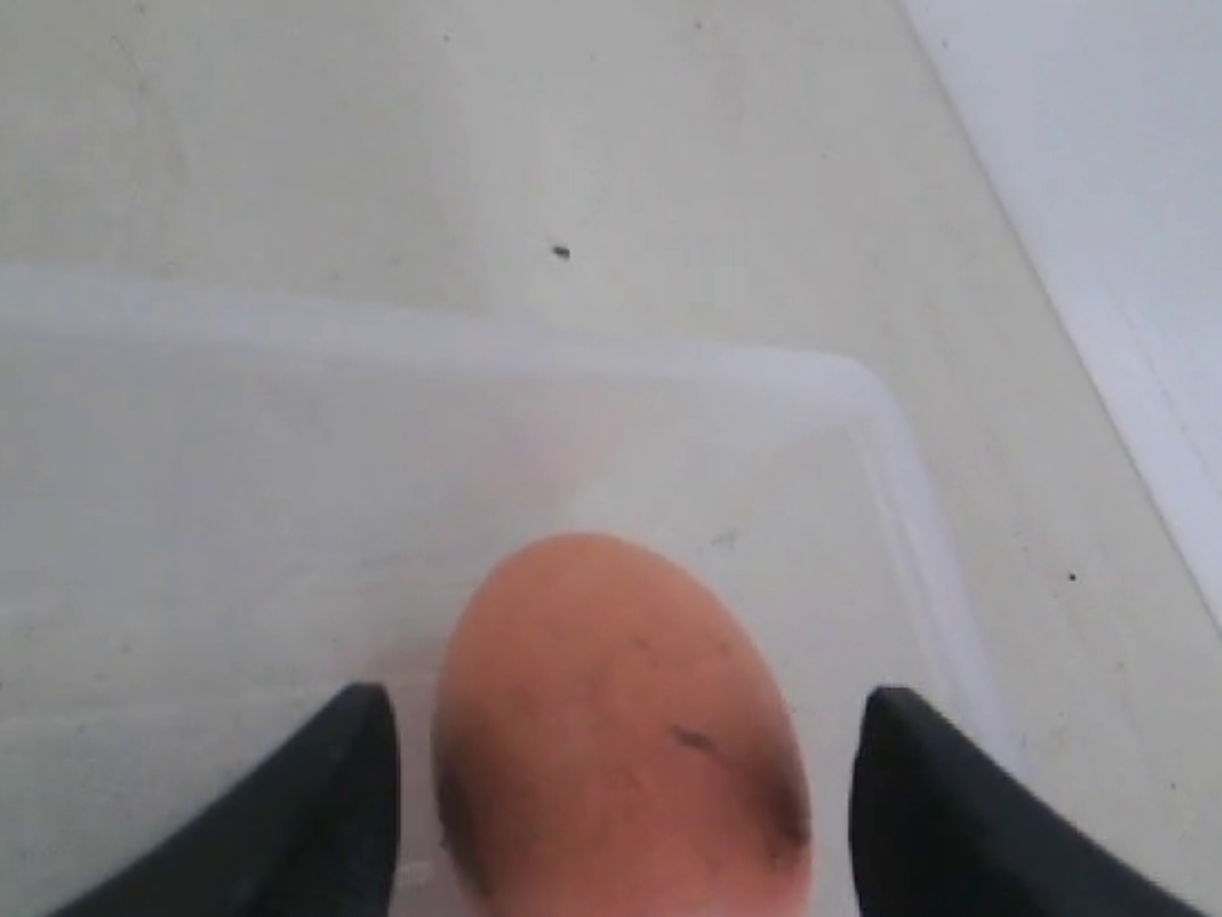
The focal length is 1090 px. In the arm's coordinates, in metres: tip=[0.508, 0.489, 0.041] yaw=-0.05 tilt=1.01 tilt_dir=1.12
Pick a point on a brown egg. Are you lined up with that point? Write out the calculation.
Brown egg: pixel (622, 784)
Spot straight below the gripper: (635, 763)
Offset right in the image ≈ -0.009 m
Offset up in the image ≈ -0.005 m
Image right, in the arm's axes = (cos(yaw), sin(yaw)) = (cos(-0.05), sin(-0.05)) = (0.999, -0.050)
Image up, in the arm's axes = (-sin(yaw), cos(yaw)) = (0.050, 0.999)
Move = offset right * image right + offset up * image up = -0.009 * (0.999, -0.050) + (-0.005) * (0.050, 0.999) = (-0.009, -0.005) m
Target = tip + move = (0.508, 0.489) + (-0.009, -0.005) = (0.499, 0.484) m
Distance to move = sqrt((-0.009)^2 + (-0.005)^2) = 0.010 m
Lined up (within 0.02 m)? 0.010 < 0.02, so yes
